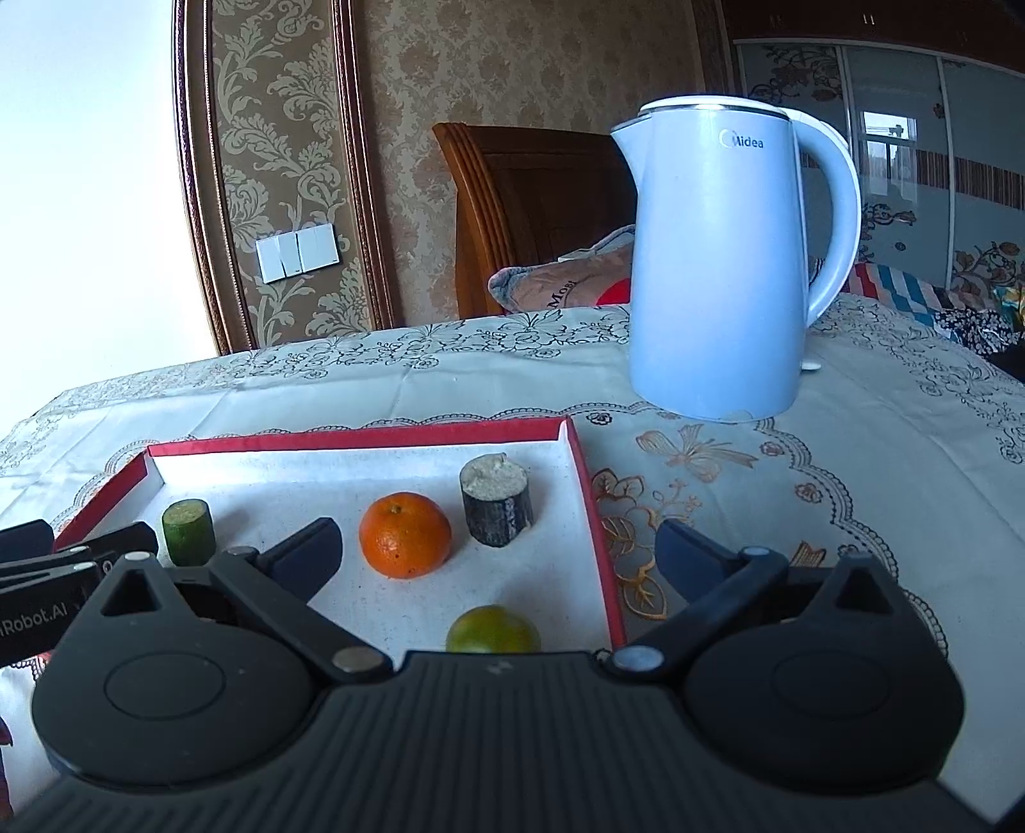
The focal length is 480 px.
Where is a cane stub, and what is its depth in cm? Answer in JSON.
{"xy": [497, 500], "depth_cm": 22.1}
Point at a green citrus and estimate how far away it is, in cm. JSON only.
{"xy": [492, 632], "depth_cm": 15.3}
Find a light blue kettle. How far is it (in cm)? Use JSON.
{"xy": [724, 257], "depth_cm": 28.8}
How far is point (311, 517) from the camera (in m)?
0.264
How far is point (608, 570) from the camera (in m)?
0.174
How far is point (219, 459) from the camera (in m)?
0.295
